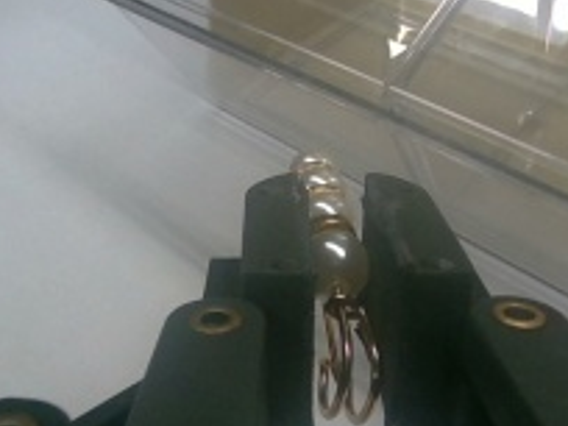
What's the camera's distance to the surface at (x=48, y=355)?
20.6 cm

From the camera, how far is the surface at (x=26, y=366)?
20.3 cm

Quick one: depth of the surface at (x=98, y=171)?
26.8 cm

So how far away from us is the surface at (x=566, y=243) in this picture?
21.9 cm

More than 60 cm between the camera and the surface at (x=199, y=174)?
no

